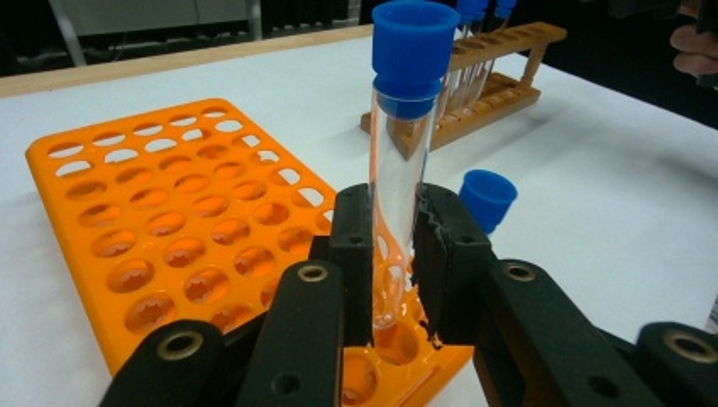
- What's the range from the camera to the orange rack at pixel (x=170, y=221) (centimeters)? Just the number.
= 18.0
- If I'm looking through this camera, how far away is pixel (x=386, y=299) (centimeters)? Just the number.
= 10.5
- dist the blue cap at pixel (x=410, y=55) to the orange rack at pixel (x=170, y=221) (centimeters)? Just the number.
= 15.9
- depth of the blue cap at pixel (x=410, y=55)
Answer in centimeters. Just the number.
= 6.2
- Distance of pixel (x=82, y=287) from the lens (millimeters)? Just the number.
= 147
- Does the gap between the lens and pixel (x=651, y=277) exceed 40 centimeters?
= No.
